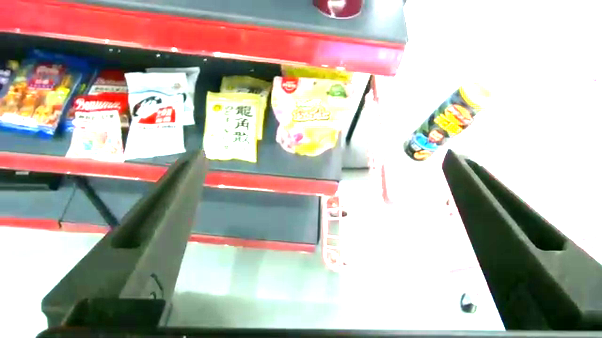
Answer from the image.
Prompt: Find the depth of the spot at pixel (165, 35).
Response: 362 millimeters

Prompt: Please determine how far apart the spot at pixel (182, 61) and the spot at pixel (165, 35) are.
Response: 489 millimeters

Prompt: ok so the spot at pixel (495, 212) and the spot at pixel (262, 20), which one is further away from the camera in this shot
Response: the spot at pixel (262, 20)

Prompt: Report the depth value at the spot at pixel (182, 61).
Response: 809 millimeters

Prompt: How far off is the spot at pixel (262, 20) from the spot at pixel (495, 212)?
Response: 339 millimeters

